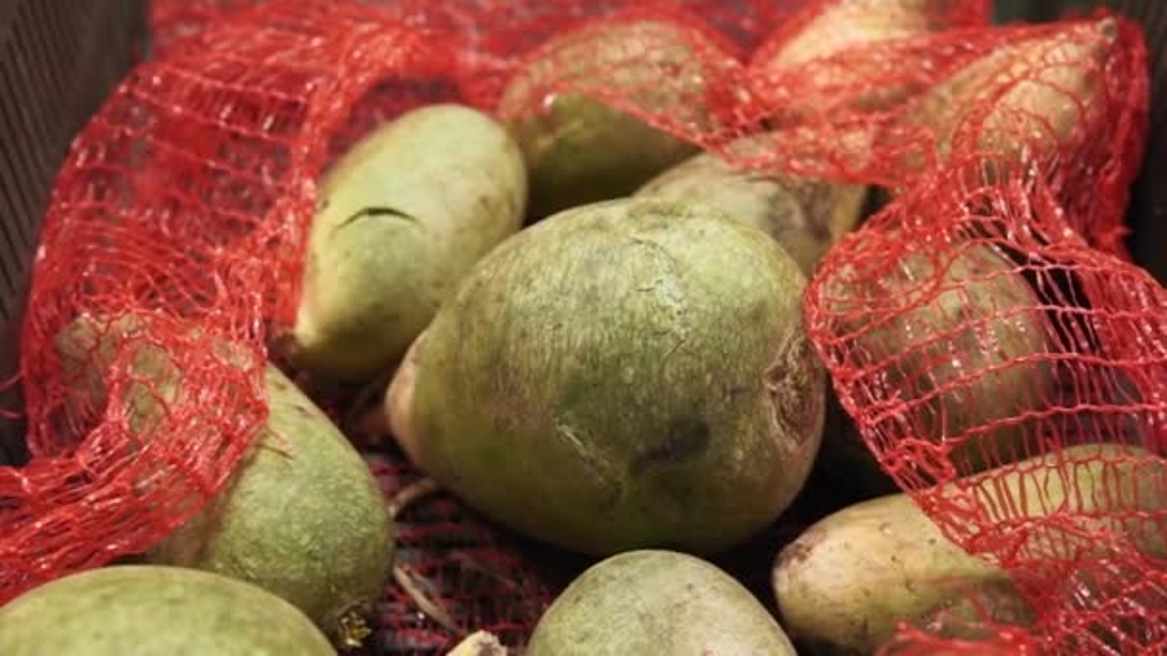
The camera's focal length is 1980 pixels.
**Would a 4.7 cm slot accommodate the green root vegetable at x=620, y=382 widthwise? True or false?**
False.

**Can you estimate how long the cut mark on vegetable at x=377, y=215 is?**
Roughly 2.8 cm.

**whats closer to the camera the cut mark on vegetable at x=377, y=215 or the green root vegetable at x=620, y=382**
The green root vegetable.

